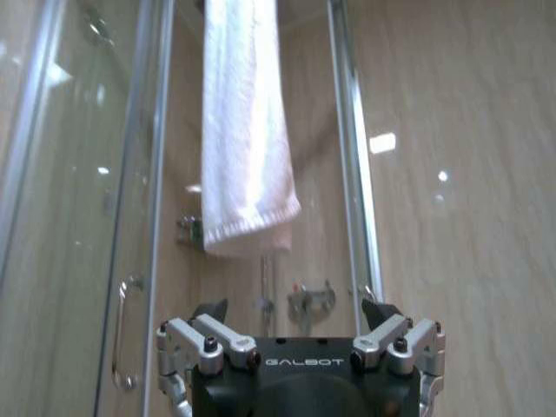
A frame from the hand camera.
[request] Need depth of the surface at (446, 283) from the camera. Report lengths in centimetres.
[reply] The z-distance from the camera to the surface at (446, 283) is 106.7 cm.
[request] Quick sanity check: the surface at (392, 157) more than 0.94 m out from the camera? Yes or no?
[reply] yes
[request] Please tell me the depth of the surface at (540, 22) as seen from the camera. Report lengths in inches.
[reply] Looking through the camera, the surface at (540, 22) is about 43.4 in away.
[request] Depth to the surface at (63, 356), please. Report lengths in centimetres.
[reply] The estimated depth of the surface at (63, 356) from the camera is 66.5 cm.
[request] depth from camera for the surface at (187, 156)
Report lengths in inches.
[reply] The range from the camera to the surface at (187, 156) is 56.3 in.
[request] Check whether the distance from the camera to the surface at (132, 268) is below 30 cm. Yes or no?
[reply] no
